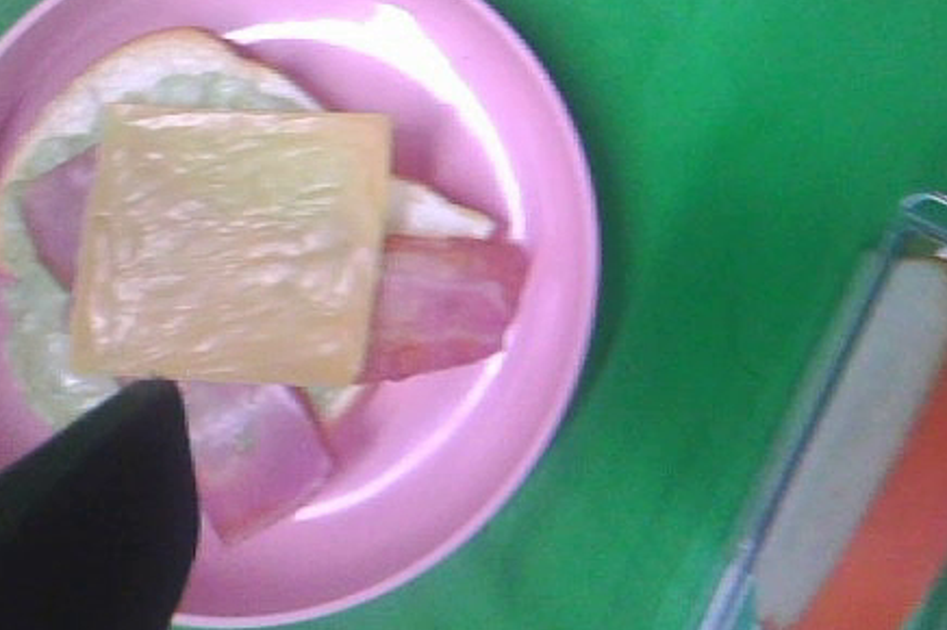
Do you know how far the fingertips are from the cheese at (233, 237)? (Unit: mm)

234

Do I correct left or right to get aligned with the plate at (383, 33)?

left

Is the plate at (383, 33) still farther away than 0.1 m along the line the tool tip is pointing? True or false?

True

